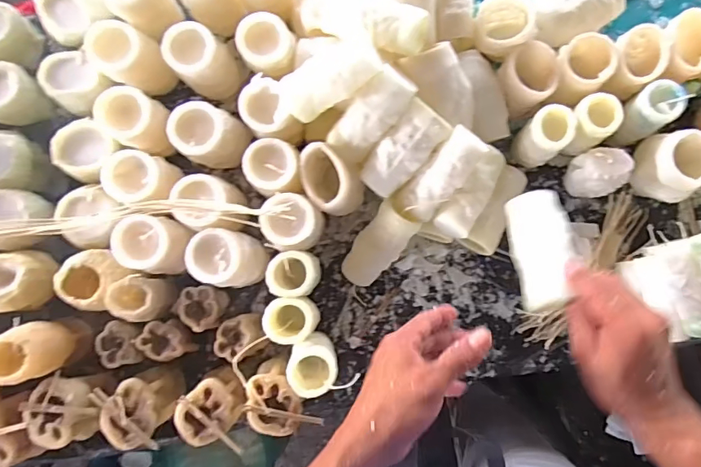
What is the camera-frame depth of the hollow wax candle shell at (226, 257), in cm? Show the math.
Opposite edges: (184, 257), (269, 257)
True size across the view: about 9.7 cm
Size in pixels = 269 - 184 = 85 px
Focal length: about 470 px
Distance = focal length * true size / size in pixels = 470 * 9.7 / 85 = 53.6 cm
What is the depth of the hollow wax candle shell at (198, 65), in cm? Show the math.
Opposite edges: (166, 30), (237, 92)
True size across the view: about 11.4 cm
Size in pixels = sqrt((237 - 166)^2 + (92 - 30)^2) = 94 px
Distance = focal length * true size / size in pixels = 470 * 11.4 / 94 = 57.0 cm
